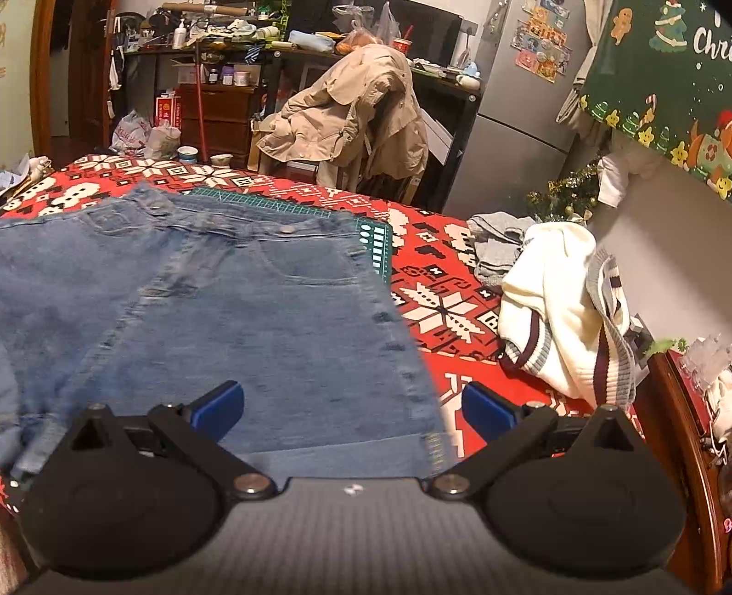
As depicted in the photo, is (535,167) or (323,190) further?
(535,167)

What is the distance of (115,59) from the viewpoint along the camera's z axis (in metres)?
1.212

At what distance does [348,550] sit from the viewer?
0.039 m

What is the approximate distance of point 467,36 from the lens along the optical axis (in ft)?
4.897

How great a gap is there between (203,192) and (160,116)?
185.2 centimetres

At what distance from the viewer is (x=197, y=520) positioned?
0.130 feet

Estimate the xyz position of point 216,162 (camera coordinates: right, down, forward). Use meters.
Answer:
(-0.794, -0.725, 1.599)

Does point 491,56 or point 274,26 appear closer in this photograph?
point 491,56

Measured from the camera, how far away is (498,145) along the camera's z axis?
1.365 meters

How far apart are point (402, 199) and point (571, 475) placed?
68.80 inches

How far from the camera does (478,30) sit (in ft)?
4.775

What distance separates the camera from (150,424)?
70 mm

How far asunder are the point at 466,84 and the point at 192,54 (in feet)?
4.783

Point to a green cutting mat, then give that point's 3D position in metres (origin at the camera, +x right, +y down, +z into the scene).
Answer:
[375,238], at (0.013, -0.076, 0.433)

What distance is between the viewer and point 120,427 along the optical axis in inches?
2.47

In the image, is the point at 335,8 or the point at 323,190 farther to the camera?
the point at 335,8

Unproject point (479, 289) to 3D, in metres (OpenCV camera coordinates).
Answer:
(0.139, -0.010, 0.400)

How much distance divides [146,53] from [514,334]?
93.86 inches

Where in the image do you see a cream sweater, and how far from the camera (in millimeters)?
(564,316), 299 millimeters

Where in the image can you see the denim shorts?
[238,320]
